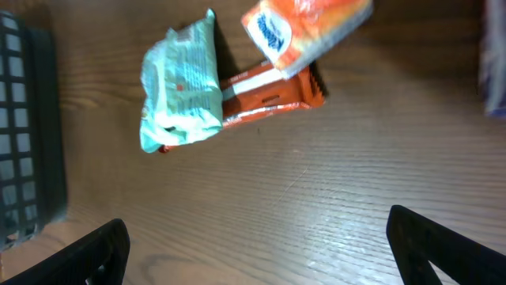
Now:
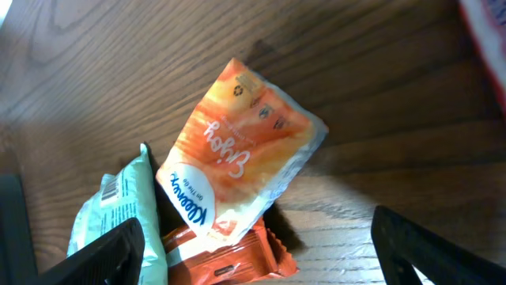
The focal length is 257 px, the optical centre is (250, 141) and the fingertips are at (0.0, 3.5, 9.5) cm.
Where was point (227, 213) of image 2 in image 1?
[298, 45]
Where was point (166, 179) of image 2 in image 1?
[253, 18]
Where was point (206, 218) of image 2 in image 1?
[282, 46]
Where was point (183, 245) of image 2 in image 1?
[237, 85]
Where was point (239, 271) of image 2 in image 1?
[282, 99]
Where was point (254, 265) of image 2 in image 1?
[294, 96]
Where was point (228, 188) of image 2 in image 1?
[302, 28]
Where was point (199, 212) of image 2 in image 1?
[278, 41]
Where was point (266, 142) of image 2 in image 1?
[337, 4]
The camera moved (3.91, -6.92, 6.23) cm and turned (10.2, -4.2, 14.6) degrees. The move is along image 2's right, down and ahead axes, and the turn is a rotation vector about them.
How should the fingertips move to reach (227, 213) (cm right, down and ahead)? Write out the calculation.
In image 1: (298, 45)
Lens distortion: small
With the camera's turn undone = (298, 45) rotated by (-10.2, 4.2, -14.6) degrees = (295, 82)
Shift in y = 82 - 213 = -131 px
Pixels from centre = 82 - 141 = -59 px
Depth = (focal length × move down - pixels from centre × move ahead) / shift = (257 × (-6.92) - (-59) × 6.23) / (-131) = (-1778.44 - (-367.57)) / (-131) = -1410.87 / (-131) = 10.8 cm
Right of the camera = (x - centre x) × depth / focal length = (227 - 250) × 10.8 / 257 = -1.0 cm
Down from the camera = (y - centre y) × depth / focal length = (213 - 141) × 10.8 / 257 = 3.0 cm
From the fingertips = (right, down, depth) - fingertips = (-1.0, 3.0, 10.8) - (0.0, 3.5, 9.5) = (-1.0, -0.5, 1.3) cm
Between the fingers? maybe
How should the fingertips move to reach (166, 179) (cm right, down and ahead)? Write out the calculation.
In image 1: (253, 18)
Lens distortion: small
With the camera's turn undone = (253, 18) rotated by (-10.2, 4.2, -14.6) degrees = (247, 71)
Shift in y = 71 - 179 = -108 px
Pixels from centre = 71 - 141 = -70 px
Depth = (focal length × move down - pixels from centre × move ahead) / shift = (257 × (-6.92) - (-70) × 6.23) / (-108) = (-1778.44 - (-436.1)) / (-108) = -1342.34 / (-108) = 12.4 cm
Right of the camera = (x - centre x) × depth / focal length = (166 - 250) × 12.4 / 257 = -4.1 cm
Down from the camera = (y - centre y) × depth / focal length = (179 - 141) × 12.4 / 257 = 1.8 cm
From the fingertips = (right, down, depth) - fingertips = (-4.1, 1.8, 12.4) - (0.0, 3.5, 9.5) = (-4.1, -1.7, 2.9) cm
Between the fingers? no
